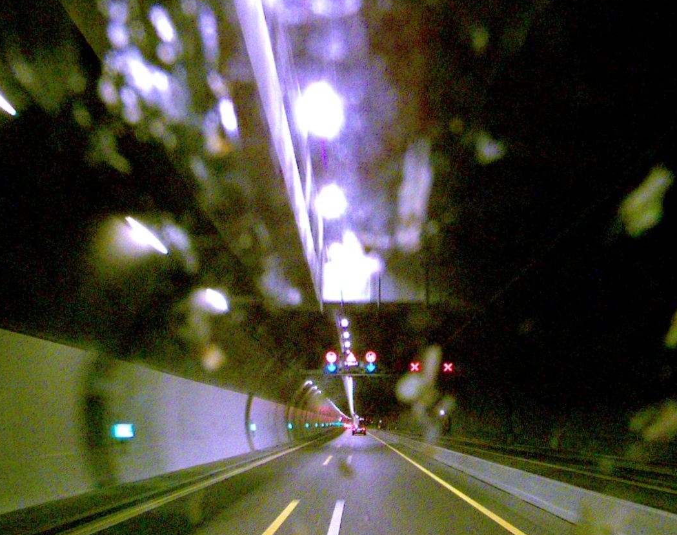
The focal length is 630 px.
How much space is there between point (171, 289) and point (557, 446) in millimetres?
24042

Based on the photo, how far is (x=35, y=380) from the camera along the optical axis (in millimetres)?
11531

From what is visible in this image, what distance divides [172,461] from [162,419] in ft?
4.39

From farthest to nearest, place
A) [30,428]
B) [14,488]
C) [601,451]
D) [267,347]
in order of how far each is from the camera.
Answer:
[267,347] → [601,451] → [30,428] → [14,488]

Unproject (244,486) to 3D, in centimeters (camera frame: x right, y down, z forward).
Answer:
(-236, 527, 1482)

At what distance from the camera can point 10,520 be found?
892 cm

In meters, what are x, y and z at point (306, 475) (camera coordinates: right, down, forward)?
(-0.96, 5.98, 17.66)

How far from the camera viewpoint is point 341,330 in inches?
1584

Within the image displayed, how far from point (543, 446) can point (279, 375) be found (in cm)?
1658

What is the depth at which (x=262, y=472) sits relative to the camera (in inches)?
757

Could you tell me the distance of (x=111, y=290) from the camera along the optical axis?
13496 mm

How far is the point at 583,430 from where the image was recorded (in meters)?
28.9

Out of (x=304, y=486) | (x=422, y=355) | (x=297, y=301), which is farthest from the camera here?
(x=422, y=355)

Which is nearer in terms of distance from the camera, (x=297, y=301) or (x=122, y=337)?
(x=122, y=337)

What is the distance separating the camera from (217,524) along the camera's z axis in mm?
8952

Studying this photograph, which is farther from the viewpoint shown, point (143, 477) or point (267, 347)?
point (267, 347)

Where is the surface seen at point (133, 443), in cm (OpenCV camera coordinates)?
(-547, 453, 1609)

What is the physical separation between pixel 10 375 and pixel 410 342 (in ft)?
104

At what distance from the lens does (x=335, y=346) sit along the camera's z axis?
152 feet

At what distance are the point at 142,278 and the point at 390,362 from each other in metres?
32.3

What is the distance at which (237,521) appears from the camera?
921 centimetres

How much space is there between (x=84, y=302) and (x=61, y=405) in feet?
6.95

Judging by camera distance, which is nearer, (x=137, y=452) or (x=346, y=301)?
(x=137, y=452)
